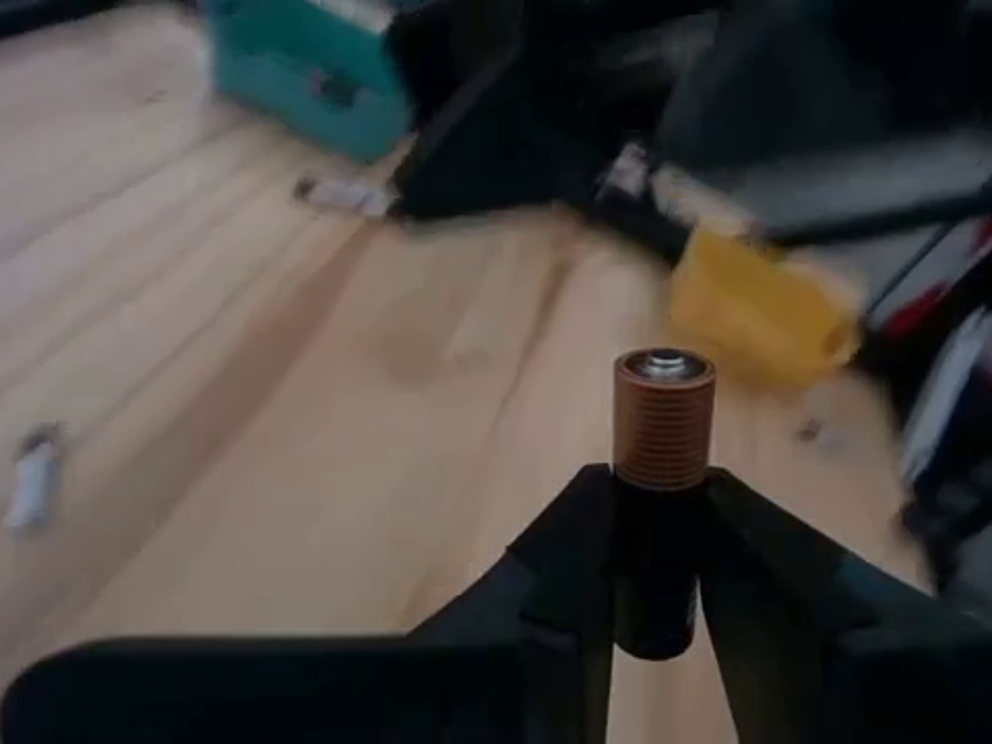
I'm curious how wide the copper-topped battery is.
14 mm
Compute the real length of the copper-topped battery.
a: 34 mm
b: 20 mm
b
